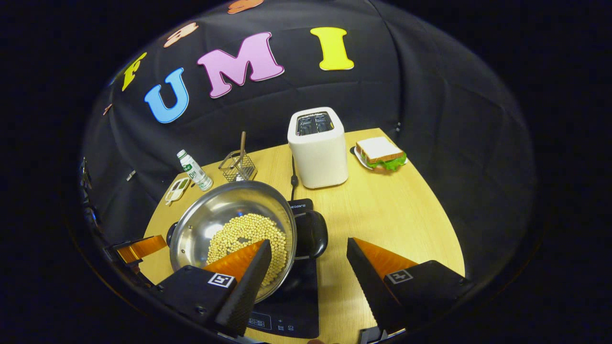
the spot at <415, 217> depth from viewpoint (inches): 10.0
the spot at <268, 87> depth from viewpoint (inches): 21.8
the spot at <289, 193> depth from viewpoint (inches): 16.2
the spot at <208, 175> depth from viewpoint (inches): 24.3
the spot at <349, 225> depth from viewpoint (inches): 11.6
the spot at <368, 239> depth from viewpoint (inches): 10.1
